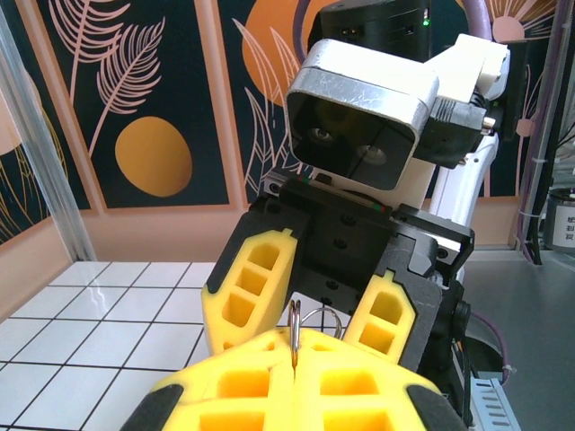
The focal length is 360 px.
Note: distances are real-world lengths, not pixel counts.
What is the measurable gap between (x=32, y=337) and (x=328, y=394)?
0.73m

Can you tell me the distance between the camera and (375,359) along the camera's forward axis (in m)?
0.07

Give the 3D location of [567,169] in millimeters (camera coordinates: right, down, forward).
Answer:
(539, -92, 673)

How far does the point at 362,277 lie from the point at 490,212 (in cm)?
66.2

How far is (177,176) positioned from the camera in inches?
31.00

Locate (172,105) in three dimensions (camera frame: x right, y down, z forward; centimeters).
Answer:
(-22.9, -22.7, 71.8)

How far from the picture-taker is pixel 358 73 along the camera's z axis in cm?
10.8

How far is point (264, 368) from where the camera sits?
7.1cm

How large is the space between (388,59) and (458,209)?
1.208 ft

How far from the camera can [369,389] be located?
0.07m

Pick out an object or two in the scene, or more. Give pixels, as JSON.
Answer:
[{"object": "keyring", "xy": [294, 325]}]

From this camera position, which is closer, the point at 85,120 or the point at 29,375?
the point at 29,375

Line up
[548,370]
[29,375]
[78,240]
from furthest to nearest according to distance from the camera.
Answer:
[78,240] → [29,375] → [548,370]

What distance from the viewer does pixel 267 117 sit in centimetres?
70.4

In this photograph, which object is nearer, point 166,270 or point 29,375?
point 29,375

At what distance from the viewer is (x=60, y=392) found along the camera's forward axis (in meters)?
0.50

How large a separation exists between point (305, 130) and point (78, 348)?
623mm

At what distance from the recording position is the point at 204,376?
0.07 metres
